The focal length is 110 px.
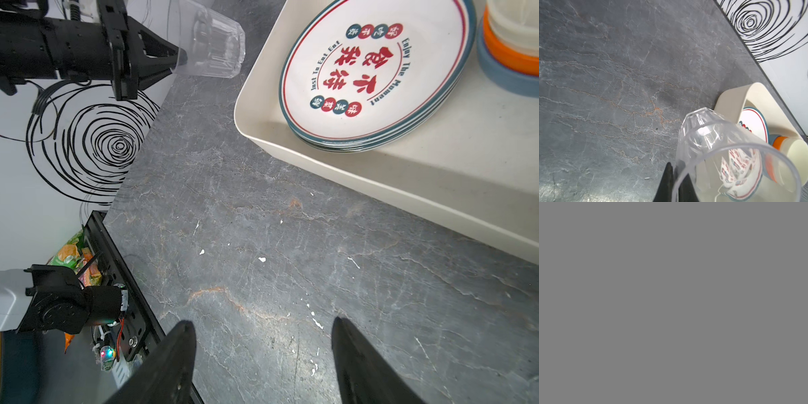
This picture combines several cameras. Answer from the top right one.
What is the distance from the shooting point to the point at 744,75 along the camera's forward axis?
0.332 metres

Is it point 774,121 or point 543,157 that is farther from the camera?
point 774,121

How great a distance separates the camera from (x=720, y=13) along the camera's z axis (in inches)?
11.47

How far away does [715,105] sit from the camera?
0.863 feet

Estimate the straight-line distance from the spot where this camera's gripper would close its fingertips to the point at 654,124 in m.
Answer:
0.116

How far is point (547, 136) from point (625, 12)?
0.196 metres

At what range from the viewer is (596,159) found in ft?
0.533

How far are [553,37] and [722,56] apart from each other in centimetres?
31.3

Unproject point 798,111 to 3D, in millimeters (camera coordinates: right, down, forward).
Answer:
(582, 46, 509)

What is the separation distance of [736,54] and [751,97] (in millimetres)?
125

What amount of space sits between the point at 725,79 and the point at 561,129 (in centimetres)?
32.6

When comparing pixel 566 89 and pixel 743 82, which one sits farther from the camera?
pixel 743 82

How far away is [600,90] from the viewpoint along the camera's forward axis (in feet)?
0.550

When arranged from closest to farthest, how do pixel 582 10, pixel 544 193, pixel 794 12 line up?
pixel 544 193
pixel 582 10
pixel 794 12

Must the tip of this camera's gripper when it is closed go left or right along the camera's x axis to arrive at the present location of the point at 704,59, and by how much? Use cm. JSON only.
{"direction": "right", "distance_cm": 7.1}

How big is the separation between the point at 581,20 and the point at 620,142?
0.170 metres

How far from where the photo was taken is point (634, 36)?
0.628ft

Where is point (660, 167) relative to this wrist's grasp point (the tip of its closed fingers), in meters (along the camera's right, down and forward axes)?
(-0.025, 0.062, 0.112)

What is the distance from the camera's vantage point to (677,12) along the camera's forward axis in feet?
0.758

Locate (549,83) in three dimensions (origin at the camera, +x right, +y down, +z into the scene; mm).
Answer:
(-153, -20, 144)

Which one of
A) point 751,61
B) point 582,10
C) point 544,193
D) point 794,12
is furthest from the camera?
point 751,61

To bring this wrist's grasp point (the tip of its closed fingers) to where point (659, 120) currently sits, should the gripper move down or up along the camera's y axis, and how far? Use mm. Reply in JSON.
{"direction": "up", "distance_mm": 19}

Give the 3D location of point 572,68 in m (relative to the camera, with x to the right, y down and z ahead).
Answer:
(-0.134, -0.041, 0.154)

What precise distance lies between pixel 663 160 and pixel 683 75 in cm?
15.8

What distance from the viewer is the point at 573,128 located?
15.2 cm

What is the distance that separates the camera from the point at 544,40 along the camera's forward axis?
5.63 inches
